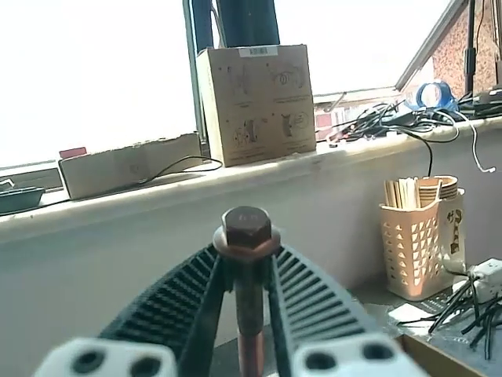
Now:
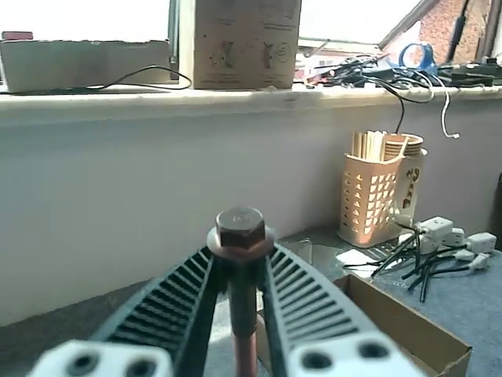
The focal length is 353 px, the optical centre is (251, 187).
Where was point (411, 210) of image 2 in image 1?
[461, 255]
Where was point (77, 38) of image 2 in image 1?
[121, 147]
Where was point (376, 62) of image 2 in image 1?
[394, 108]
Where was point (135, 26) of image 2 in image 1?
[166, 115]
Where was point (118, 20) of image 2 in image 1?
[151, 112]
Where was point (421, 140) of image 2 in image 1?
[455, 180]
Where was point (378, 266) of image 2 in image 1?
[434, 321]
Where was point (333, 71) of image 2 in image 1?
[353, 125]
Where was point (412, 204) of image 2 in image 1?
[462, 247]
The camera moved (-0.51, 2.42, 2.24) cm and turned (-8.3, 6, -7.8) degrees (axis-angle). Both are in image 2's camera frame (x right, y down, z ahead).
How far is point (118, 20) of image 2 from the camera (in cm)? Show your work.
Match in image 1: (151, 112)
Lens distortion: small
Without the rotation = (151, 112) rotated by (8.3, -6, 7.8) degrees = (120, 36)
Shift in y = 36 - 20 = 16 px
Pixels from centre = 36 - 187 = -151 px
Depth = (focal length · move down - pixels from centre · move ahead) / shift = (353 · 2.42 - (-151) · 2.24) / 16 = (854.26 - (-338.24)) / 16 = 1192.5 / 16 = 74.5 cm
